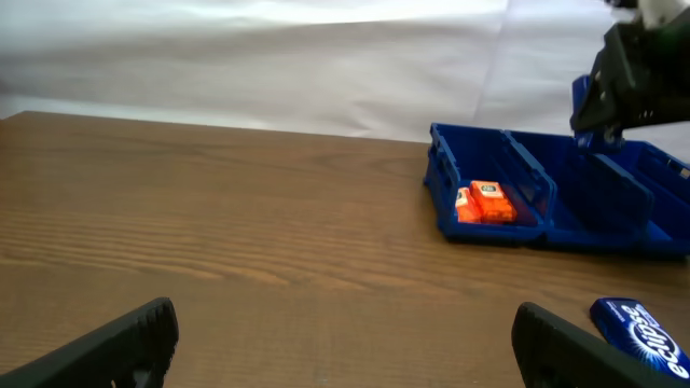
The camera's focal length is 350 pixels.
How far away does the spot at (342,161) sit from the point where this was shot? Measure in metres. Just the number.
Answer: 0.542
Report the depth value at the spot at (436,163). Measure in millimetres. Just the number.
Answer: 447
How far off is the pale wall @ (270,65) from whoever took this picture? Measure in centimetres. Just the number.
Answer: 56.4
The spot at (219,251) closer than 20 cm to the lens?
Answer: No
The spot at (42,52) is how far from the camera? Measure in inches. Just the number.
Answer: 22.7
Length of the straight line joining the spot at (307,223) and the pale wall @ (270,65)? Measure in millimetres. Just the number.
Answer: 300
